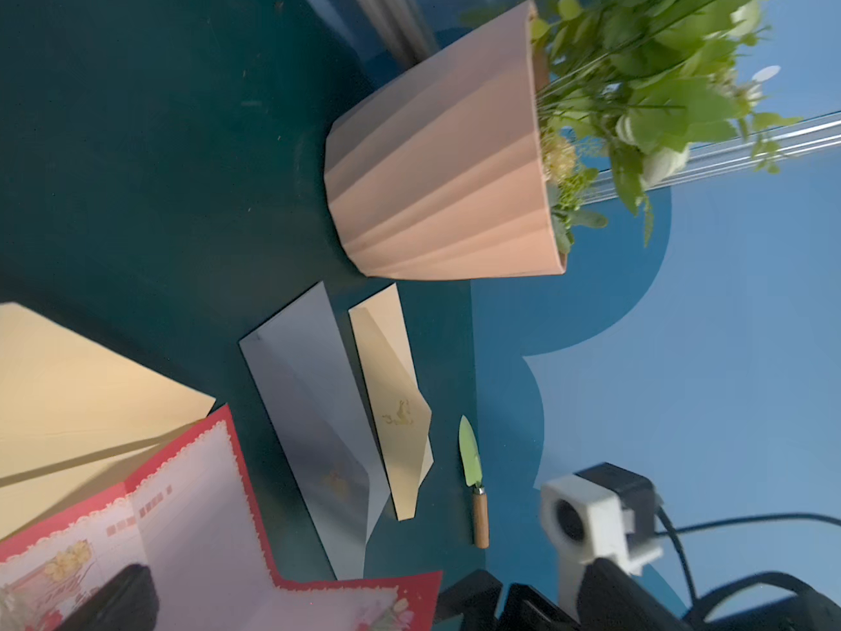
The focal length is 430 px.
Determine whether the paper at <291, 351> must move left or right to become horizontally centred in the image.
right
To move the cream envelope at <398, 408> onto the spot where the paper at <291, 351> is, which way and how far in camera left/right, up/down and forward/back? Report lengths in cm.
8.8 to the left / 5.9 up / 9.7 back
